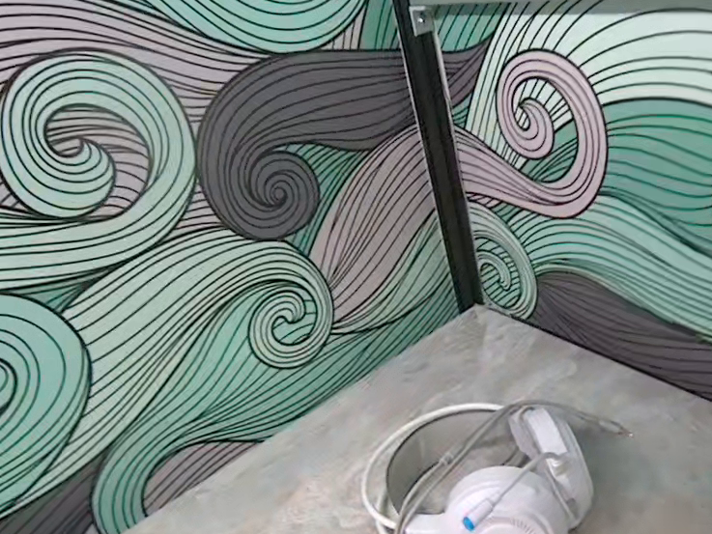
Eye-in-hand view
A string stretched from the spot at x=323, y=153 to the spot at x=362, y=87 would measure 8.9 centimeters.
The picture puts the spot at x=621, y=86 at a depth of 61.5 centimeters.
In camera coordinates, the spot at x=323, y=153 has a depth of 81.9 centimeters.
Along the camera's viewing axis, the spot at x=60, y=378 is 72.5 centimeters out.
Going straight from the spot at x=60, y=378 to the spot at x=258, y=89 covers 34.7 centimeters.
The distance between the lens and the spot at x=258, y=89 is 76.5 centimeters.
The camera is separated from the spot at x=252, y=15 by 74.7 centimeters.
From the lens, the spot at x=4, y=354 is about 69.6 centimeters away.
